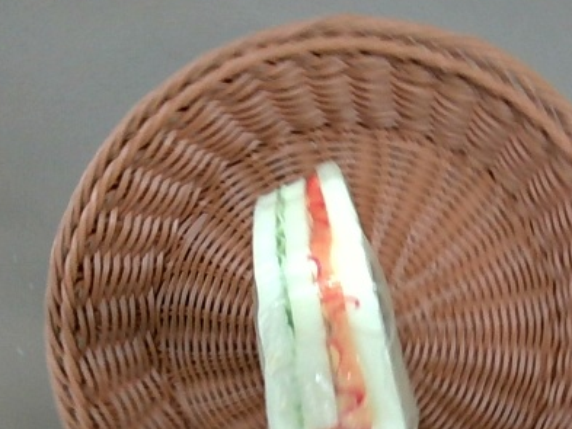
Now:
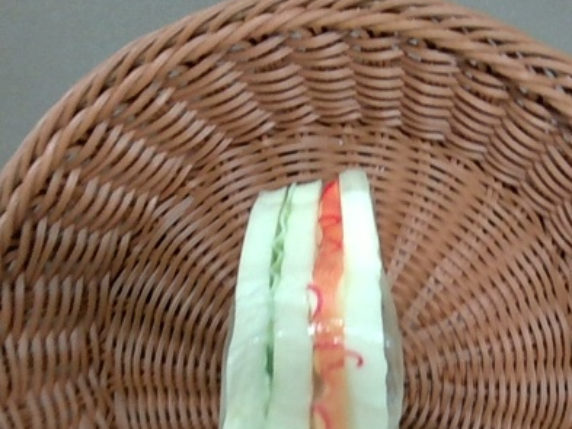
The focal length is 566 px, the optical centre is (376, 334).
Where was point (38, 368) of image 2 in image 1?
[114, 372]
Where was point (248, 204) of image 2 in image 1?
[250, 209]
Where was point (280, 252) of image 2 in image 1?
[282, 238]
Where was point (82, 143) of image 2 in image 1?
[115, 187]
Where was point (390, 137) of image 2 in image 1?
[352, 131]
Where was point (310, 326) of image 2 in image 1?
[315, 286]
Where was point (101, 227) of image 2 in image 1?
[140, 251]
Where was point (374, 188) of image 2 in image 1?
[348, 174]
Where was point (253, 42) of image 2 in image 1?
[229, 81]
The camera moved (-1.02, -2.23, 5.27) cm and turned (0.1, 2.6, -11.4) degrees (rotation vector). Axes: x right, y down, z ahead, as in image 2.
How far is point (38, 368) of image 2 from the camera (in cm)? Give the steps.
Match in image 1: (114, 372)
Lens distortion: small
Corrected for the turn = (114, 372) rotated by (-0.1, -2.6, 11.4) degrees = (80, 318)
Disparity in y = 318 - 368 = -50 px
Pixels from centre = 318 - 334 = -16 px
Depth = (focal length * move down - pixels from centre * move ahead) / disparity = (566 * (-2.23) - (-16) * 5.27) / (-50) = (-1262.18 - (-84.32)) / (-50) = -1177.86 / (-50) = 23.6 cm
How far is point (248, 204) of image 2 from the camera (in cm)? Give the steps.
Match in image 1: (250, 209)
Lens distortion: small
Corrected for the turn = (250, 209) rotated by (-0.1, -2.6, 11.4) degrees = (250, 184)
Disparity in y = 184 - 204 = -20 px
Pixels from centre = 184 - 334 = -150 px
Depth = (focal length * move down - pixels from centre * move ahead) / disparity = (566 * (-2.23) - (-150) * 5.27) / (-20) = (-1262.18 - (-790.5)) / (-20) = -471.68 / (-20) = 23.6 cm
